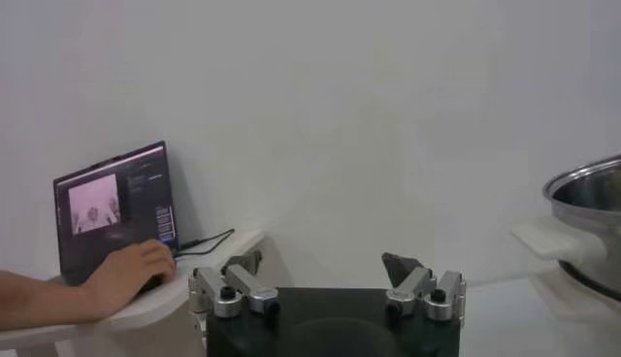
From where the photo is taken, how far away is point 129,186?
73.6cm

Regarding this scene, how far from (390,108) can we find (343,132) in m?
0.098

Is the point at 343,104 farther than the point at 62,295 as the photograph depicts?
Yes

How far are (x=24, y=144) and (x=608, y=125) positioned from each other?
4.258 ft

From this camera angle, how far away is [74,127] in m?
0.803

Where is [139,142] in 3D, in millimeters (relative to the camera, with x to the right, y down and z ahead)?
(-407, -99, 756)

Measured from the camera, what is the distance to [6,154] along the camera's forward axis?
0.872 metres

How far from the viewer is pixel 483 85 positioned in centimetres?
55.6

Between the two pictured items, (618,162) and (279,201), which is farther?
(279,201)

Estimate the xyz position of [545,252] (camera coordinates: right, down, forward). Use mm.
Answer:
(191, 56, 257)

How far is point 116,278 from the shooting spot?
419mm

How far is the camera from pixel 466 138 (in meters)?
0.571

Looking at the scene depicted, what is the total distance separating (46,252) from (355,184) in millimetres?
866

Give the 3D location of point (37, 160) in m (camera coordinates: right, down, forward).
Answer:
(-0.728, -0.062, 0.845)

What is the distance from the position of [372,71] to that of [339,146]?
153mm

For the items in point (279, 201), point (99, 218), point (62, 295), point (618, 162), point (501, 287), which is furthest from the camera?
point (99, 218)

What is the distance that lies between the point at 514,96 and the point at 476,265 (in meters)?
0.305

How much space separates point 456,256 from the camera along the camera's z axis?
1.935 feet

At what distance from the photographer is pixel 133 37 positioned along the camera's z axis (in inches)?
29.13

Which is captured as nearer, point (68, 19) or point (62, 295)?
point (62, 295)

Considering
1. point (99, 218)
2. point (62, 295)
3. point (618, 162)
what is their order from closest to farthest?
point (618, 162)
point (62, 295)
point (99, 218)

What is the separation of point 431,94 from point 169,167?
0.582m

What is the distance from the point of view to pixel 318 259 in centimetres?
66.0
